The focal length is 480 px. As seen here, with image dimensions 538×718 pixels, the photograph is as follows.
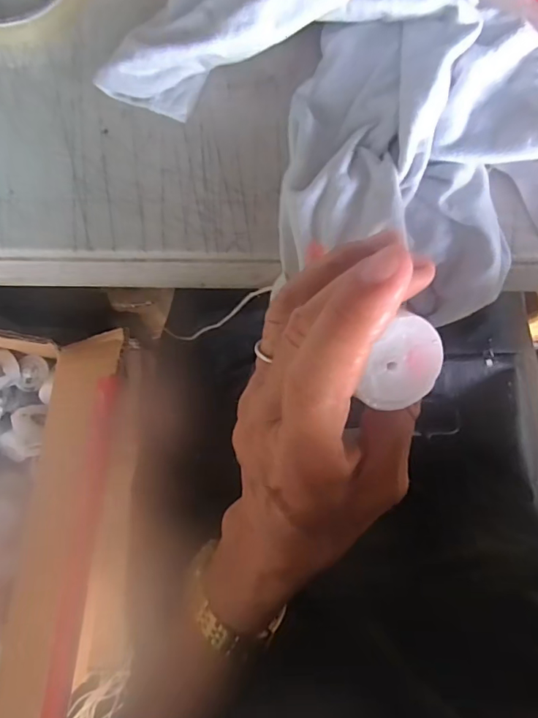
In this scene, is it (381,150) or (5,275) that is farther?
(5,275)

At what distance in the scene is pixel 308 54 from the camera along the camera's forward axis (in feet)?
0.85

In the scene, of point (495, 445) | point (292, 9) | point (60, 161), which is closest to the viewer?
point (292, 9)

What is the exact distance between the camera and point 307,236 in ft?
0.79

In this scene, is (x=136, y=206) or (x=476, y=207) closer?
(x=476, y=207)

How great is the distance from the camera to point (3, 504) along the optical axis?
1.604ft

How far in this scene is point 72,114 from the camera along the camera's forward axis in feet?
0.86

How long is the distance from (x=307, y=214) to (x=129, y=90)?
11.6cm

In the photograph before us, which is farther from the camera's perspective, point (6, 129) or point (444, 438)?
point (444, 438)

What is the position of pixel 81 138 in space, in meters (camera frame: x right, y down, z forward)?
(-0.103, -0.121, 0.259)

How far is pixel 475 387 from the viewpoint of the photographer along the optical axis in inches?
14.93

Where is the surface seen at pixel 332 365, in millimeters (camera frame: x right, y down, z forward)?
(16, 2, 125)

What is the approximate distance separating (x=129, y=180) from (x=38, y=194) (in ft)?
0.17

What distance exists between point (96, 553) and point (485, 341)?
381mm

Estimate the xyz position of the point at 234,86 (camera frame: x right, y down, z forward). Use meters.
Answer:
(-0.019, -0.149, 0.261)

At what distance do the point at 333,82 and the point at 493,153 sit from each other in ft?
0.28

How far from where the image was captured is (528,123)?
0.22m

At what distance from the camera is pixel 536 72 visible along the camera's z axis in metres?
0.23

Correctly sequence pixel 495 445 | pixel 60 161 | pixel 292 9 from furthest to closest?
1. pixel 495 445
2. pixel 60 161
3. pixel 292 9

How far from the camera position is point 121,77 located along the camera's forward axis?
0.24m

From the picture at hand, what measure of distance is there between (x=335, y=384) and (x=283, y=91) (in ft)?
0.66

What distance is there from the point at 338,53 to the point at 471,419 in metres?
0.27

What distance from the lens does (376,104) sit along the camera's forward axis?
0.778 feet
